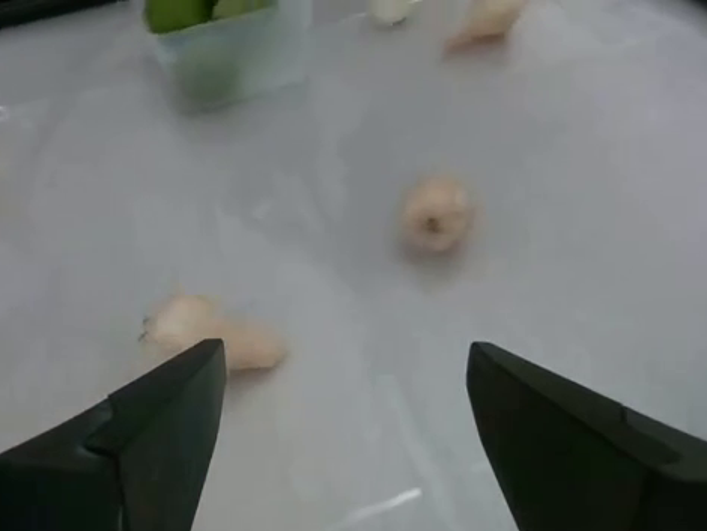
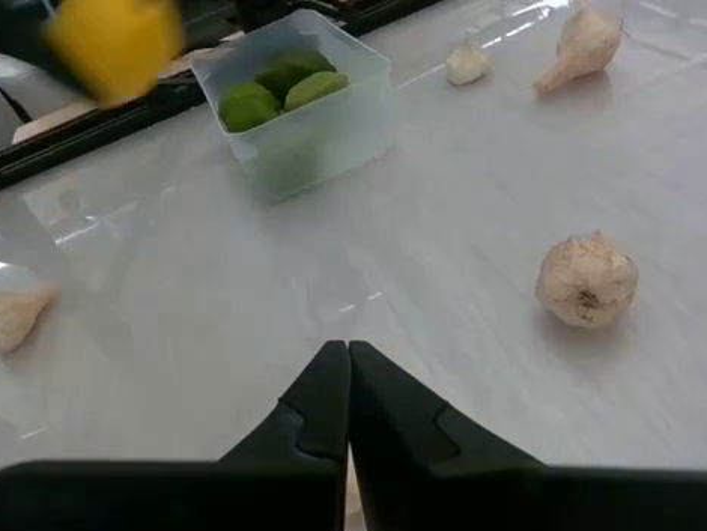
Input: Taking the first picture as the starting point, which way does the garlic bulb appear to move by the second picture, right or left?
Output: right
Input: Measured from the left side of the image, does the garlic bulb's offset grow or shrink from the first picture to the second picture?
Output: grow
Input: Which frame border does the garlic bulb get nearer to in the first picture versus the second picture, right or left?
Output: left
